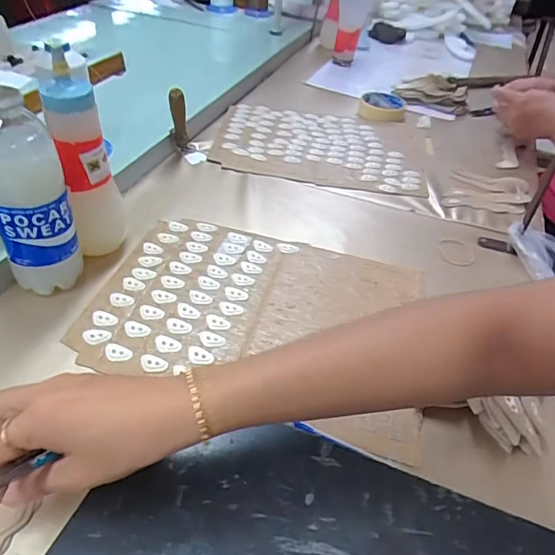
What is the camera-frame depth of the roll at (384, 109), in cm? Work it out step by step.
Edges: (358, 104), (405, 110)
Physical size parallel to the image plane ~ 8.7 cm
Apparent size = sqrt((405 - 358)**2 + (110 - 104)**2) = 47 px
Focal length ~ 480 px
Depth = focal length * physical size / apparent size = 480 * 8.7 / 47 = 88.9 cm
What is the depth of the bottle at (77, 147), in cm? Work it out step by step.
Edges: (52, 39), (108, 254)
Physical size parallel to the image plane ~ 21.7 cm
Apparent size = sqrt((108 - 52)**2 + (254 - 39)**2) = 222 px
Depth = focal length * physical size / apparent size = 480 * 21.7 / 222 = 46.9 cm
